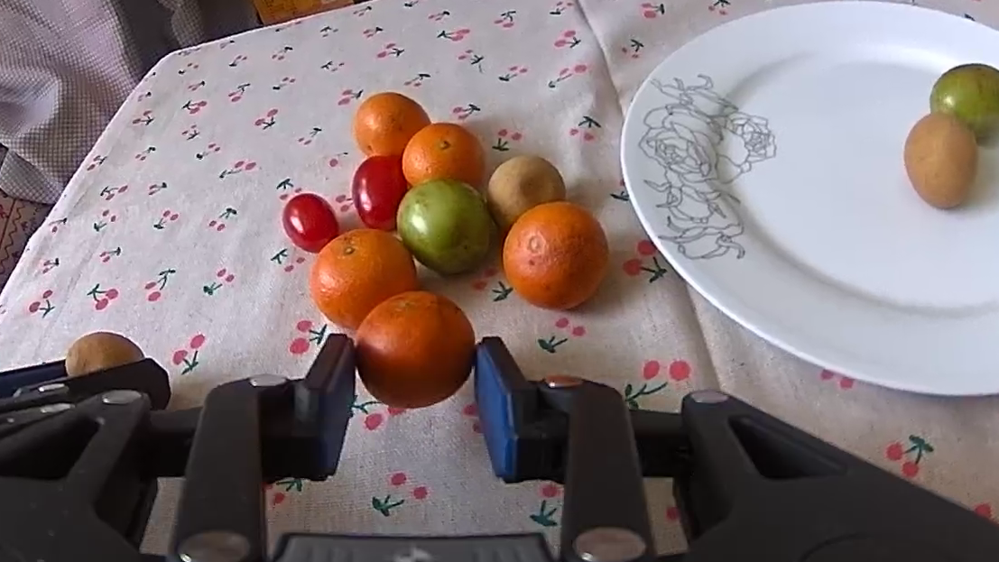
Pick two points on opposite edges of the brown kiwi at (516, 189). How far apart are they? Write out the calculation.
True span ≈ 2.6 cm
Endpoints: (488, 204), (557, 169)
Span in pixels = sqrt((557 - 488)^2 + (204 - 169)^2) = 77 px
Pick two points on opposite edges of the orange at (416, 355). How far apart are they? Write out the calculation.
True span ≈ 2.5 cm
Endpoints: (408, 291), (424, 407)
Span in pixels = sqrt((424 - 408)^2 + (407 - 291)^2) = 117 px
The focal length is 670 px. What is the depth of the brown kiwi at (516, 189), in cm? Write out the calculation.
Distance from the camera = focal length * true span / span in pixels = 670 * 2.6 / 77 = 22.6 cm
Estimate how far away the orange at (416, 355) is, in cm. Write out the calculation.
Distance from the camera = focal length * true span / span in pixels = 670 * 2.5 / 117 = 14.3 cm
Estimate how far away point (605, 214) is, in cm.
21.6
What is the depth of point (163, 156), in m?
0.346
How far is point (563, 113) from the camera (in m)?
0.265
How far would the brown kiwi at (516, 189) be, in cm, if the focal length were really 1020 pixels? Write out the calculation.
Distance from the camera = focal length * true span / span in pixels = 1020 * 2.6 / 77 = 34.4 cm
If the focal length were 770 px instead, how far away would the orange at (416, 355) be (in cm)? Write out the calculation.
Distance from the camera = focal length * true span / span in pixels = 770 * 2.5 / 117 = 16.5 cm
